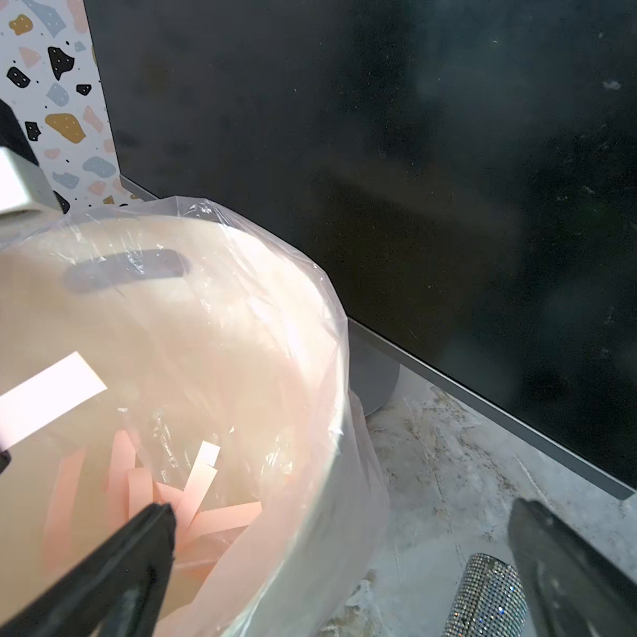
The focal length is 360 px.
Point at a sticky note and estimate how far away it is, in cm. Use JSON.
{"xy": [39, 400], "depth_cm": 15.4}
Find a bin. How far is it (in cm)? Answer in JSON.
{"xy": [334, 386], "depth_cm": 17.2}
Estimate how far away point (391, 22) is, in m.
0.212
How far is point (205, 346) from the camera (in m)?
0.323
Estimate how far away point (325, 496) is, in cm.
15.0
